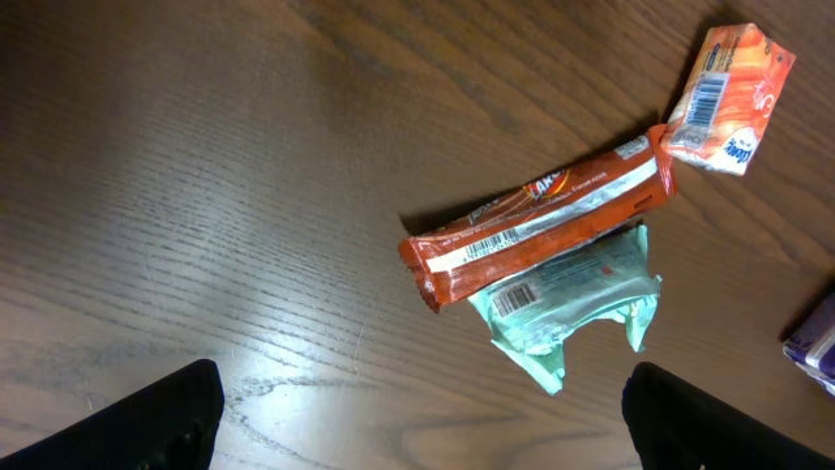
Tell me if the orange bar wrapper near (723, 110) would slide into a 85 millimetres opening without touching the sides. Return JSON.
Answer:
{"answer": true}
